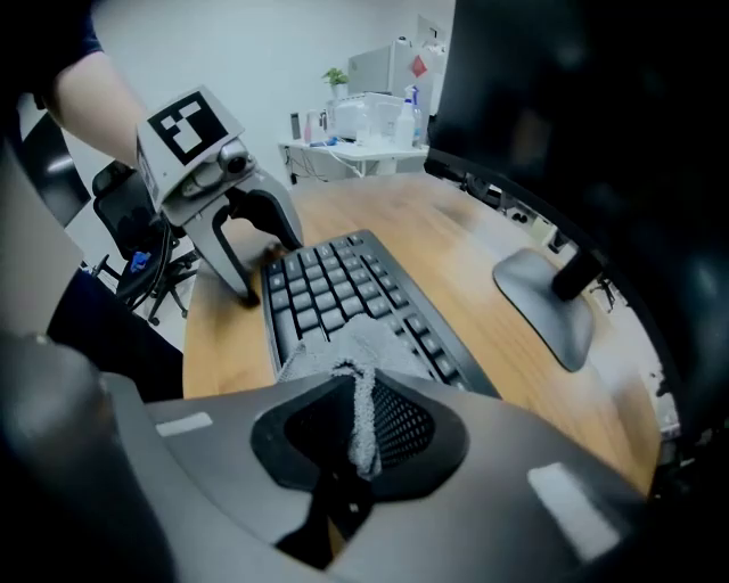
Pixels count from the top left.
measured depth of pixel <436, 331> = 13.1 centimetres
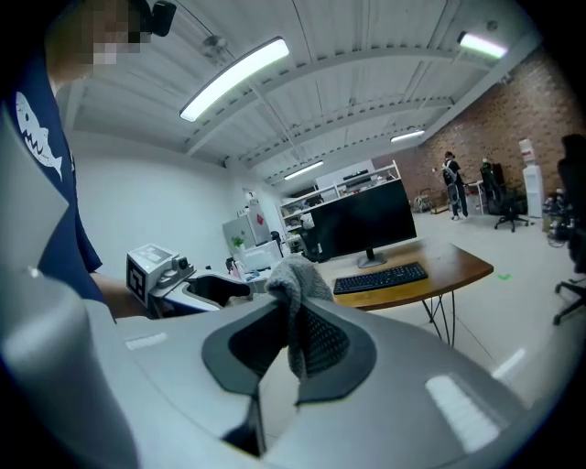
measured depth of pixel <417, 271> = 47.9 centimetres
